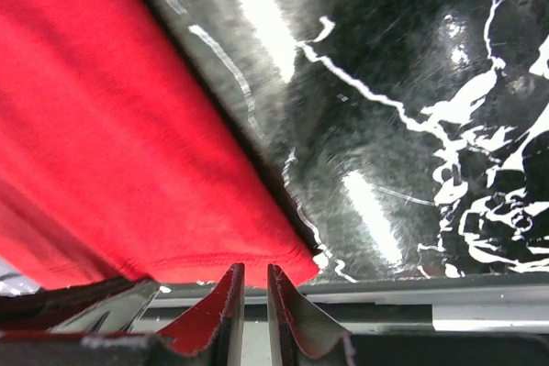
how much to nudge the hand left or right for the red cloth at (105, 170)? Left 6.5 cm.
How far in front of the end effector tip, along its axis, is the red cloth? 3.7 cm.
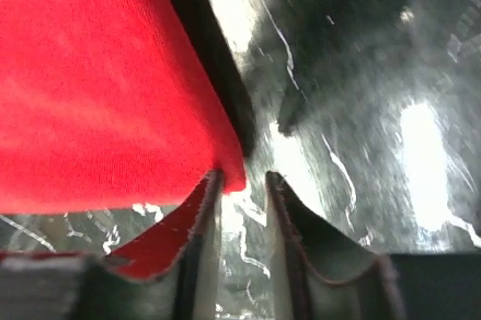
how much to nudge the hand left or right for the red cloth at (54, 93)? Left 6.1 cm.
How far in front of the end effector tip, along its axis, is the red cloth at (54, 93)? 1.7 cm.
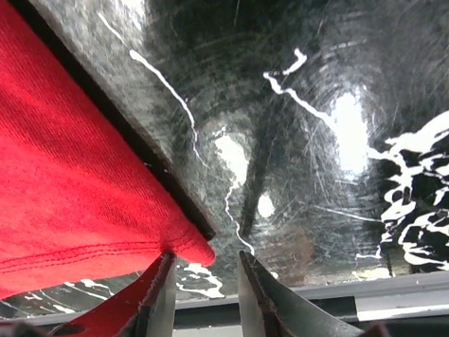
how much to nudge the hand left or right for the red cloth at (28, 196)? Left 6.2 cm.
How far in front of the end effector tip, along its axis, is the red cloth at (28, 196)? 0.7 cm.
